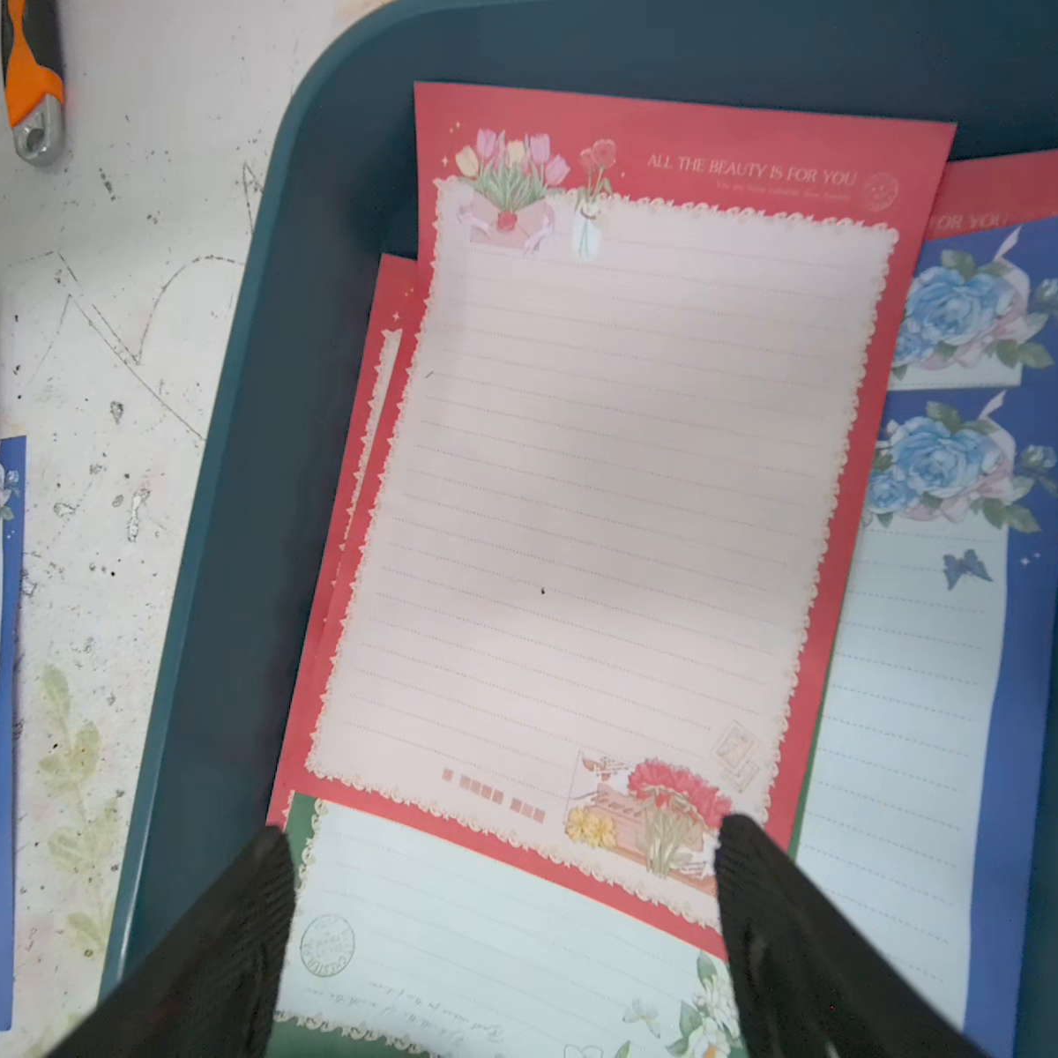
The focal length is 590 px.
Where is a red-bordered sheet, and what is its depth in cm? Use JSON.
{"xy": [666, 196], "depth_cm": 20.4}
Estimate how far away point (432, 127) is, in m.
0.21
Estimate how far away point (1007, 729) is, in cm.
16.1
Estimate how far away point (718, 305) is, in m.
0.20
